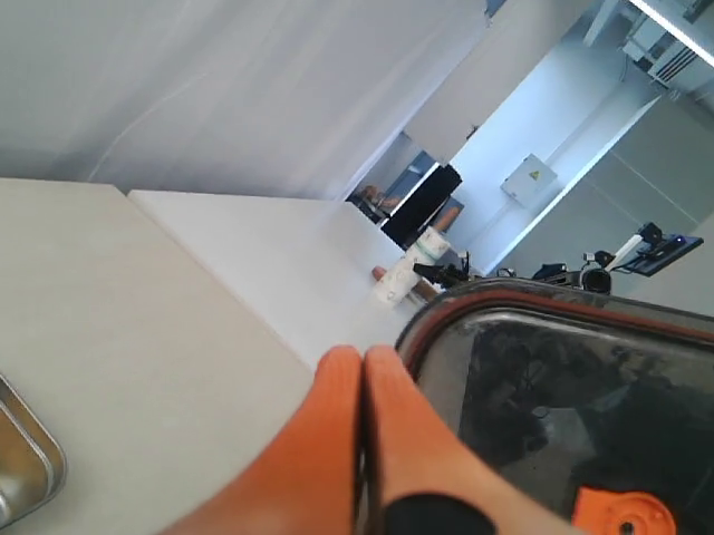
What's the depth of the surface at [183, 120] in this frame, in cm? 110.9 centimetres.
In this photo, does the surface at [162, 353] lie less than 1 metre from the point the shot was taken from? Yes.
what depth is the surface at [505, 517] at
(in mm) 60 millimetres.
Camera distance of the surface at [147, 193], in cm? 104.5 centimetres.
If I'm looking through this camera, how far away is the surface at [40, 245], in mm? 707 millimetres.
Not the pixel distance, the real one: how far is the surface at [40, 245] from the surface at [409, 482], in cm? 75.9 centimetres.
